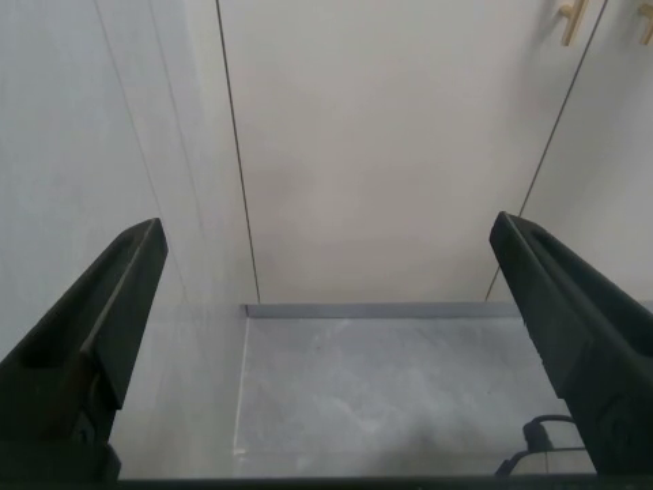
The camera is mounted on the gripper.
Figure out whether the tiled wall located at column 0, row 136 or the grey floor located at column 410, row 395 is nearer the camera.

the tiled wall

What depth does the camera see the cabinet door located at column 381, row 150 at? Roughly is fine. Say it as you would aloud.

fifty-eight centimetres

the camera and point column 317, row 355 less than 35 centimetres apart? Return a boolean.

false

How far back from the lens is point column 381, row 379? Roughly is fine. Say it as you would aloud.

eighty-one centimetres

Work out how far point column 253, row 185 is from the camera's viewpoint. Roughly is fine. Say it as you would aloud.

sixty-one centimetres

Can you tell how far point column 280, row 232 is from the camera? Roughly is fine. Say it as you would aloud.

sixty-seven centimetres

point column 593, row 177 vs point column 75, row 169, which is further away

point column 593, row 177

